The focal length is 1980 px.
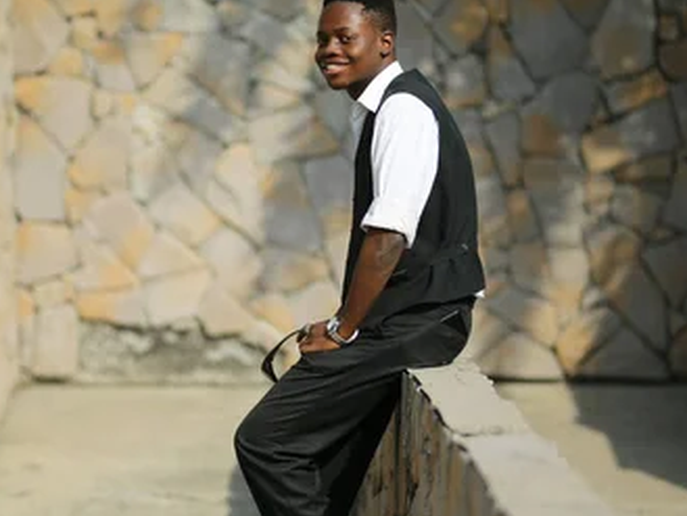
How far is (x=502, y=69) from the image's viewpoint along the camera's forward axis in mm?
8979

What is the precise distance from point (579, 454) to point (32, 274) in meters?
2.63

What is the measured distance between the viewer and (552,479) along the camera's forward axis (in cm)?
400

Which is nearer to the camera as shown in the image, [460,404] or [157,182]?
[460,404]

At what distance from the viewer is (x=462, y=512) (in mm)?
4255

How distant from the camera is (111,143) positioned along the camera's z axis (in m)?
8.94

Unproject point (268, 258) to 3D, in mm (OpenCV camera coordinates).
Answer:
(-341, 0, 9002)

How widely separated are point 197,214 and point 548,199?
5.22 ft

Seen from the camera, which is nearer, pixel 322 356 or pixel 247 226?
pixel 322 356

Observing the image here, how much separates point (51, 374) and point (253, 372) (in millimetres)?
930

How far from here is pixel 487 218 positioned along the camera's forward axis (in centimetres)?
904

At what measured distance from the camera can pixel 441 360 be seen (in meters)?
5.22

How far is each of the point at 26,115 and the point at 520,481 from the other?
5.37 metres

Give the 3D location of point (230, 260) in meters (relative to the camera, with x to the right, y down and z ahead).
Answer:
(-0.51, 0.01, 9.00)

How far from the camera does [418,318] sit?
517 cm

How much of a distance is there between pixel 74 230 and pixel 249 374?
1039mm

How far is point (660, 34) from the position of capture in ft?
29.5

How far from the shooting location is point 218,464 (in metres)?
7.97

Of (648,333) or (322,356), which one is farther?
(648,333)

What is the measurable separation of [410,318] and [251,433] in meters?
0.51

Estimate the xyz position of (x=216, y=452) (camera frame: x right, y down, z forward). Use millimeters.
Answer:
(-523, 798, 8126)
